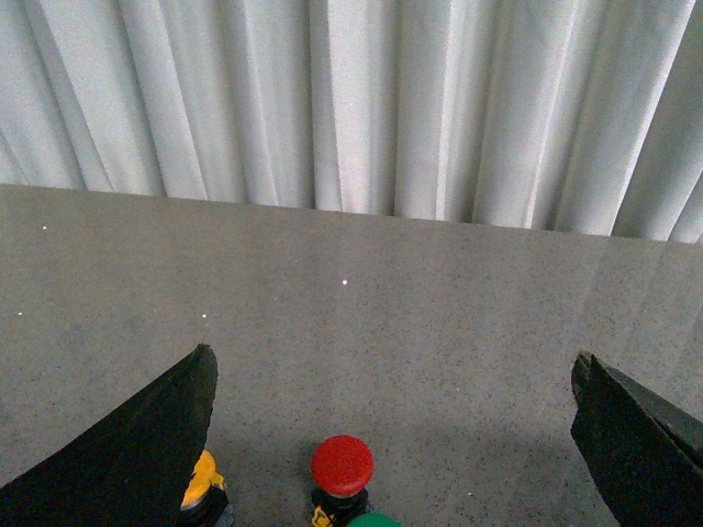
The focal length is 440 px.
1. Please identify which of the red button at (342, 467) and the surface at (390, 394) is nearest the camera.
the red button at (342, 467)
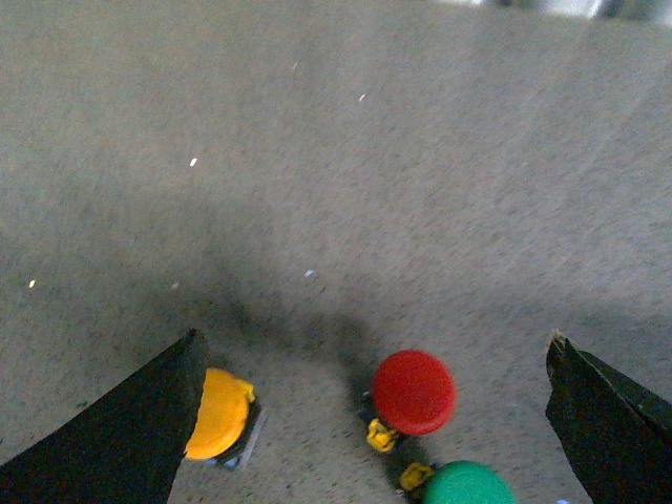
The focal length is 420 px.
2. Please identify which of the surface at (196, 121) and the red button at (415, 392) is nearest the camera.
the red button at (415, 392)
